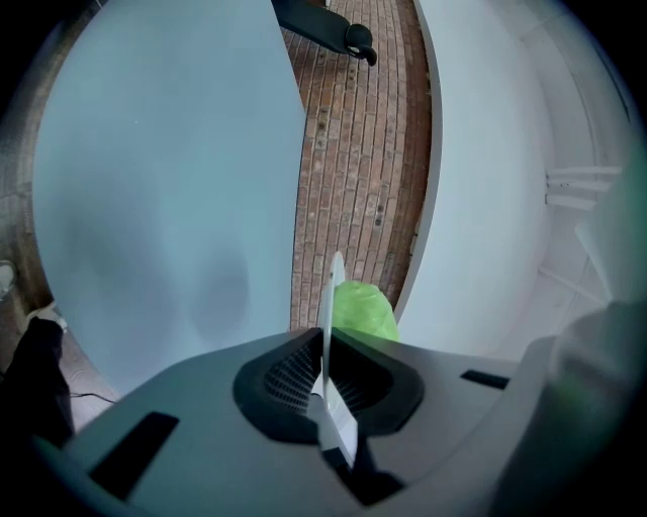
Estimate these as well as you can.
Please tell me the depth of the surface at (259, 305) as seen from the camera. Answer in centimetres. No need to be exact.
42cm.
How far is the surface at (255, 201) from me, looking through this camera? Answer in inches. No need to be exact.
13in.
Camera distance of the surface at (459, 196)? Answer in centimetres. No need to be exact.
58cm.
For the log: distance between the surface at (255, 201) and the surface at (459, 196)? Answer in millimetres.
886mm.
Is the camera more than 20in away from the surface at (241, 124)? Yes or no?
No.
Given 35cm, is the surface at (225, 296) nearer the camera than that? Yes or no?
Yes.
